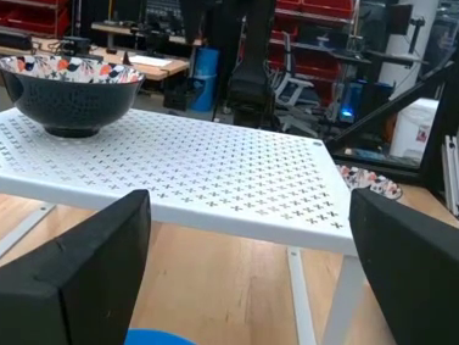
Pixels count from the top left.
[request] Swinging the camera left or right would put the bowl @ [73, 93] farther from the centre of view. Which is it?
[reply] Right.
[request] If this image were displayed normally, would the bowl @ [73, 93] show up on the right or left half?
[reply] Left.
